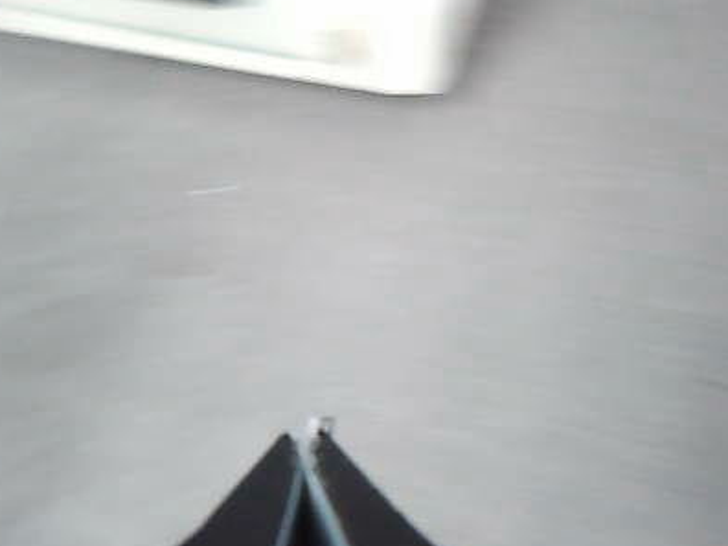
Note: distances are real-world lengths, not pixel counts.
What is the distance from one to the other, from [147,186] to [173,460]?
0.17 metres

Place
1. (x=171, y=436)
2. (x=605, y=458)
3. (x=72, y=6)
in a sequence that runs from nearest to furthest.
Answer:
(x=605, y=458), (x=171, y=436), (x=72, y=6)

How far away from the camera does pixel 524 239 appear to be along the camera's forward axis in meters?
0.44

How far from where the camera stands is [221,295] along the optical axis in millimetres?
449

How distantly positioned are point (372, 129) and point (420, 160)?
0.04 m

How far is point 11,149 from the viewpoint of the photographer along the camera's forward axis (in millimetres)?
518

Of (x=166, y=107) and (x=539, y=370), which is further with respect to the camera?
(x=166, y=107)

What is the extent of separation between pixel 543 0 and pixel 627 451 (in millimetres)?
277

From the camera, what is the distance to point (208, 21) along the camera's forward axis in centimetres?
46.7

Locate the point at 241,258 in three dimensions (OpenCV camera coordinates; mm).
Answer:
(-68, -8, 458)

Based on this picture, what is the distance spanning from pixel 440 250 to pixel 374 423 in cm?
10.1

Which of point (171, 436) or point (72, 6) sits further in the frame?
point (72, 6)

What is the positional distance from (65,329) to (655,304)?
310 mm

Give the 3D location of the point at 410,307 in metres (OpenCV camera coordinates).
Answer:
(0.024, 0.018, 0.430)

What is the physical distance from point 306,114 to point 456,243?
128 millimetres

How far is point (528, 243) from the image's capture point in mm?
438

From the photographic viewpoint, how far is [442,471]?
15.30 inches

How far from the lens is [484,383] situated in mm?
406

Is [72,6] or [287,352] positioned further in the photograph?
[72,6]

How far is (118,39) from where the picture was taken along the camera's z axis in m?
0.51

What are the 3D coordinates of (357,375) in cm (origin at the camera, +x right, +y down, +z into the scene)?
(-0.3, 5.2, 41.7)

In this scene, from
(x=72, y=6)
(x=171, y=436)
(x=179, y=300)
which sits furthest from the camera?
(x=72, y=6)

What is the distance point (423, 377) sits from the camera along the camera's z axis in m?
0.41
